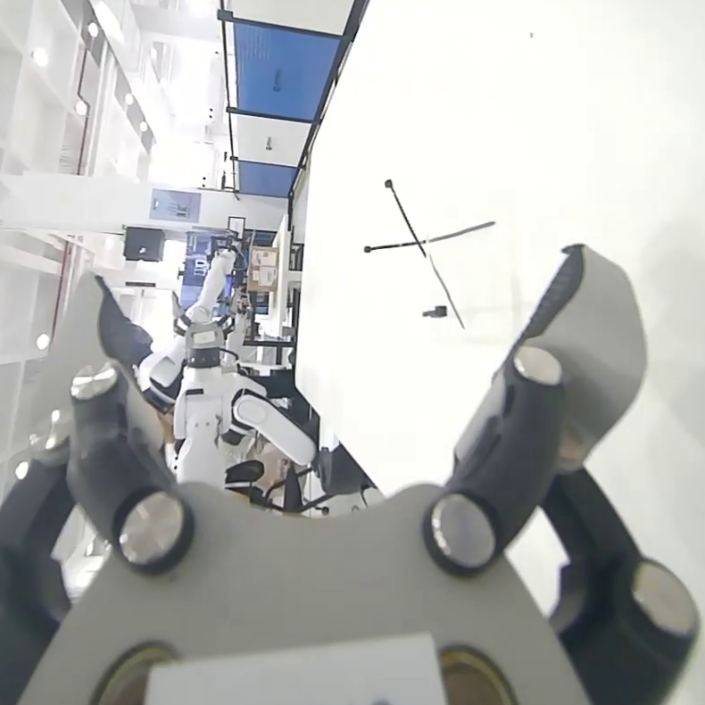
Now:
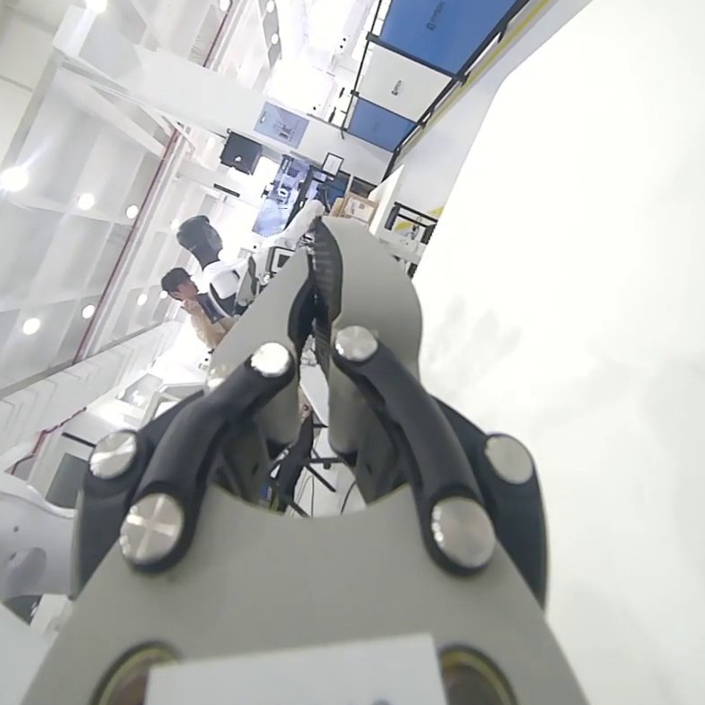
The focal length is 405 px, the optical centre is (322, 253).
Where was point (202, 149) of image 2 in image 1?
[101, 252]
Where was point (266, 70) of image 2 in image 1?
[144, 157]
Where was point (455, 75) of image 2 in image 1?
[313, 121]
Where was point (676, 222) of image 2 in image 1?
[368, 236]
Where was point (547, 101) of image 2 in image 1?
[329, 166]
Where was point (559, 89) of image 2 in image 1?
[331, 158]
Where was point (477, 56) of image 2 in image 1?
[324, 102]
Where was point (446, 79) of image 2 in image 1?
[307, 126]
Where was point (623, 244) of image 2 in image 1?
[359, 252]
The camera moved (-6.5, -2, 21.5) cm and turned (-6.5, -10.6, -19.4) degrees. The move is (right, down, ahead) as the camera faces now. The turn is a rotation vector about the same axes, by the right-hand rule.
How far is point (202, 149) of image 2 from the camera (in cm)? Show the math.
In image 1: (101, 252)
Lens distortion: small
Without the rotation = (101, 252) rotated by (6.5, 10.6, 19.4) degrees = (206, 151)
Parallax in x = 206 - 202 = 4 px, too small to triangulate
Depth ≈ 637.9 cm
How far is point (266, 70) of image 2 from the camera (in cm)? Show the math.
In image 1: (144, 157)
Lens distortion: small
Without the rotation = (144, 157) rotated by (6.5, 10.6, 19.4) degrees = (269, 73)
Parallax in x = 269 - 266 = 3 px, too small to triangulate
Depth ≈ 649.5 cm
